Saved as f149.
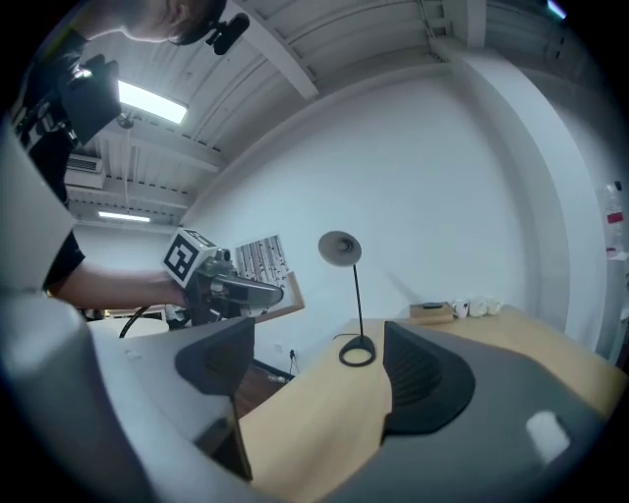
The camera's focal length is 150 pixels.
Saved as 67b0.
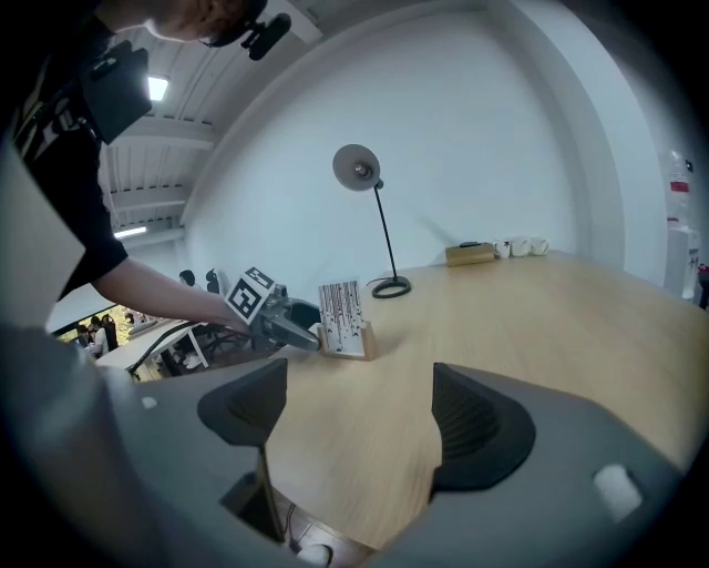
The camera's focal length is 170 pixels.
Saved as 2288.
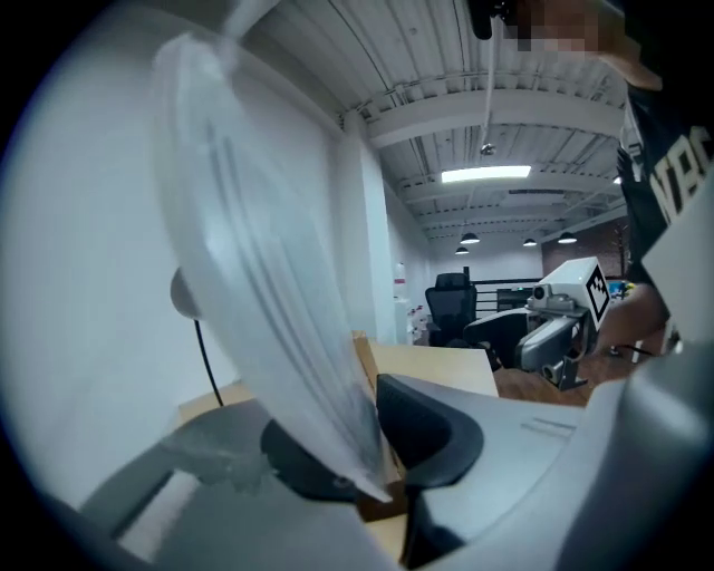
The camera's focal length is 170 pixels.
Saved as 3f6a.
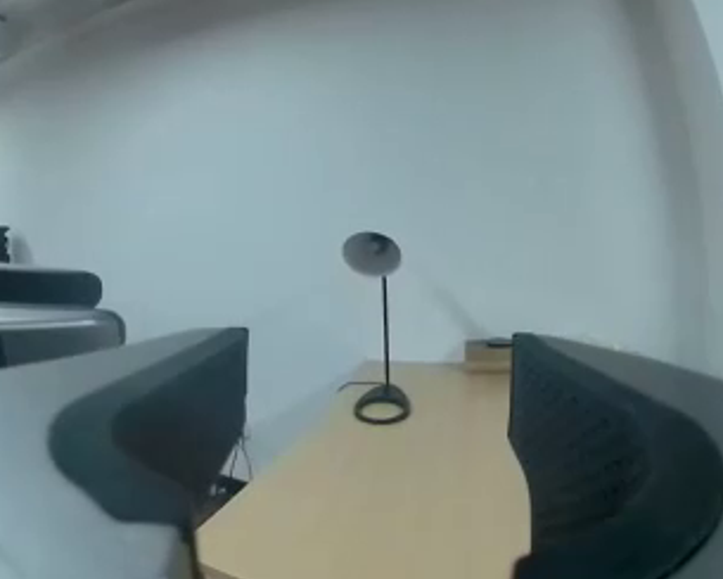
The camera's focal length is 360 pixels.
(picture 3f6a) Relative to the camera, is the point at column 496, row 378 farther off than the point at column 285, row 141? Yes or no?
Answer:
no
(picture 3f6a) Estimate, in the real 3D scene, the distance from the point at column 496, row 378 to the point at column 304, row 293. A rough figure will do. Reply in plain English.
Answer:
Close to 75 cm.
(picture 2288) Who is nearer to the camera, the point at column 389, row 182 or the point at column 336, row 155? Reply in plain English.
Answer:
The point at column 336, row 155 is nearer.
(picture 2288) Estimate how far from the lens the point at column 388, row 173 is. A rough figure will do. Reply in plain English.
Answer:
It's about 240 cm away.
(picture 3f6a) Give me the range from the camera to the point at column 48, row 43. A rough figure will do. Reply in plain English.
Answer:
Roughly 175 cm.
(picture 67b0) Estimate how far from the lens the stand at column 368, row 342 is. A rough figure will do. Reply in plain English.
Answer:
Somewhere near 27 cm.
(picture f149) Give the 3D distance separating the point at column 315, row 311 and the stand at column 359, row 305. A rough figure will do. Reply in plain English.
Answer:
approx 53 cm
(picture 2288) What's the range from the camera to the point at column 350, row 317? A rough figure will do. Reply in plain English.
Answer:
Somewhere near 145 cm.
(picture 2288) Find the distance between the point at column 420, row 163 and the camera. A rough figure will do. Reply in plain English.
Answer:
Roughly 223 cm from the viewpoint.
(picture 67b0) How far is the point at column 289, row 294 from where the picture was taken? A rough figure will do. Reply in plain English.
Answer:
The point at column 289, row 294 sits about 149 cm away.
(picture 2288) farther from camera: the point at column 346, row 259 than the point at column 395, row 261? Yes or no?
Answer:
no
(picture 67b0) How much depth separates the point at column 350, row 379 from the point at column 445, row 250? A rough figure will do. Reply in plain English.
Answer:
Roughly 56 cm.
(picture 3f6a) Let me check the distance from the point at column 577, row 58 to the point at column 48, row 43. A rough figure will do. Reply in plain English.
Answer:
Best guess: 341 cm.
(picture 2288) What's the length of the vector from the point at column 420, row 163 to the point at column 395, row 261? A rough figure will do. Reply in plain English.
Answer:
166 cm or so.
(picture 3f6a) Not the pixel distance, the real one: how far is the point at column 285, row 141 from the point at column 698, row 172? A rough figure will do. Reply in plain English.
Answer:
My estimate is 163 cm.
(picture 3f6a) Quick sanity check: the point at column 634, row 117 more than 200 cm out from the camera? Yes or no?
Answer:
no
